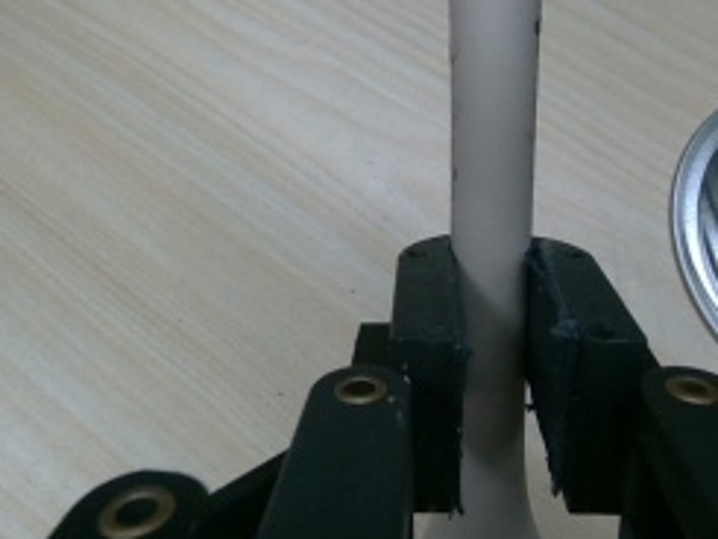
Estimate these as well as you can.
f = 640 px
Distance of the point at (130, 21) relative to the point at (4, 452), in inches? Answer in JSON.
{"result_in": 7.1}
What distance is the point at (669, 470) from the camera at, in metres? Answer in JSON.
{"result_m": 0.062}
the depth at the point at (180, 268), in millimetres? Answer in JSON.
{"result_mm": 241}
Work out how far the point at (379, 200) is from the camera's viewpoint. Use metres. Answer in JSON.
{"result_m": 0.245}
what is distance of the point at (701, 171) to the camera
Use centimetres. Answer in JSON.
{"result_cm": 23.3}
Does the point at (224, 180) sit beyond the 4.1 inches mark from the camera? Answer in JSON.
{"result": true}
